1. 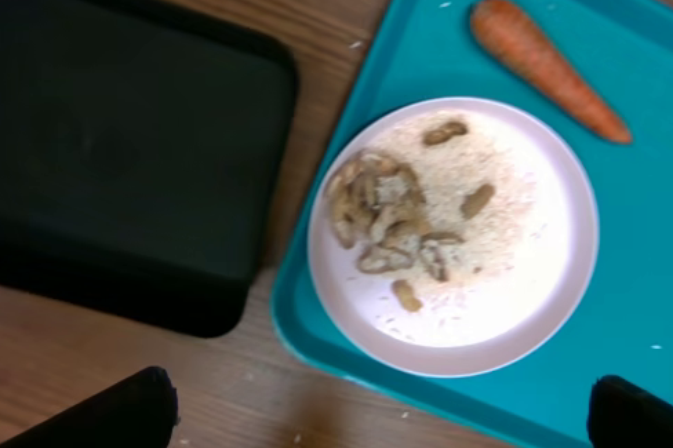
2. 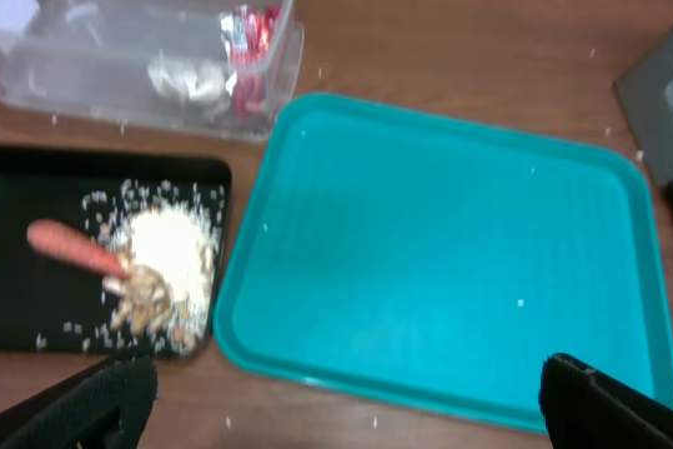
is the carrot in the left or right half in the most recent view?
left

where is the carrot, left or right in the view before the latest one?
right

